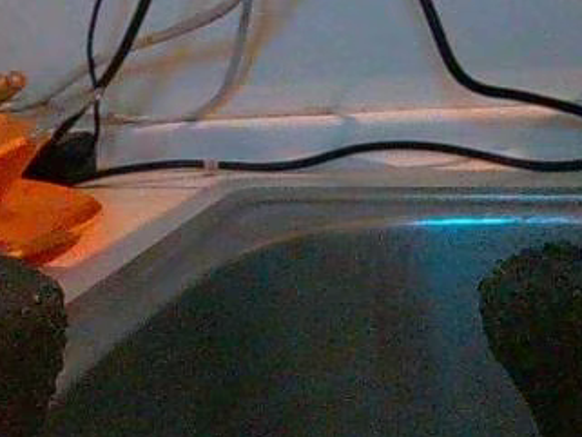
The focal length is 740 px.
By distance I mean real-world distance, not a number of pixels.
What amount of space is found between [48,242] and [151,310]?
0.087m

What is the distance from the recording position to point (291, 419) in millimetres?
378

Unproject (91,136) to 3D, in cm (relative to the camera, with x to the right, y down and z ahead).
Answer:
(-14.1, -5.7, 50.9)

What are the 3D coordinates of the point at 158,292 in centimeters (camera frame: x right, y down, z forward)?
(-5.6, 3.2, 30.8)

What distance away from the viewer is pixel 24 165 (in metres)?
0.349

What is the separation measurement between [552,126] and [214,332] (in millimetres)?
228

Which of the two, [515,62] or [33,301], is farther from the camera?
[515,62]

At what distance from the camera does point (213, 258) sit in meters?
0.349

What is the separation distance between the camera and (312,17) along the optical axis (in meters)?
0.459

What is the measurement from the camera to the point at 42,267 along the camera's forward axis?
0.345 m

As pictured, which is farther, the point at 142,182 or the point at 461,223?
the point at 142,182

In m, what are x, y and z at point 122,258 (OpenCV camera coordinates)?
(-0.082, 0.020, 0.350)

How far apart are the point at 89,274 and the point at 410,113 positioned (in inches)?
8.85

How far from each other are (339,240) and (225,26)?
17.9 cm

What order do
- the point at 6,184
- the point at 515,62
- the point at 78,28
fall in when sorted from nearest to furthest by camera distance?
1. the point at 6,184
2. the point at 515,62
3. the point at 78,28

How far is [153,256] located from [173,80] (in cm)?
19.5

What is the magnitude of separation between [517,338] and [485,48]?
14.21 inches

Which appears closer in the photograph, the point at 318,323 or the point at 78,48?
the point at 318,323

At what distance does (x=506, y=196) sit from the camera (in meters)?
0.382

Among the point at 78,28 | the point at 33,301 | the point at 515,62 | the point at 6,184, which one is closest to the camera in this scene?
the point at 33,301

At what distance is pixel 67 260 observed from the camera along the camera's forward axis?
0.354 metres

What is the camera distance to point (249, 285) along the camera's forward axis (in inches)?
13.98

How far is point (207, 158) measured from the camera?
19.53 inches
